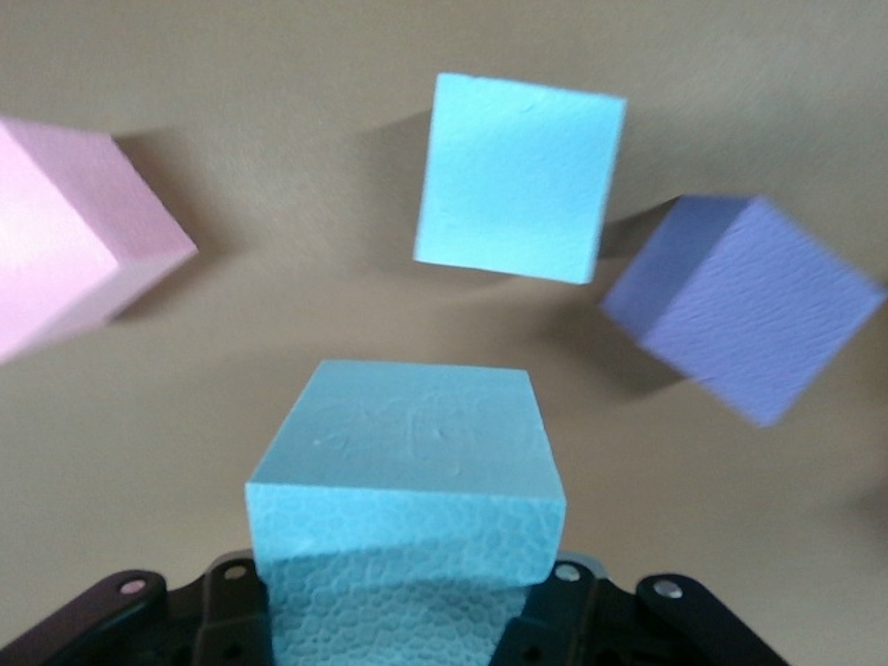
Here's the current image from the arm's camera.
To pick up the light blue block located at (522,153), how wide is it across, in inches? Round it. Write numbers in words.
two inches
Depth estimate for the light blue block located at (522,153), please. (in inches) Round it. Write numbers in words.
seven inches
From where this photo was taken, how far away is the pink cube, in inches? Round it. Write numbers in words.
seven inches
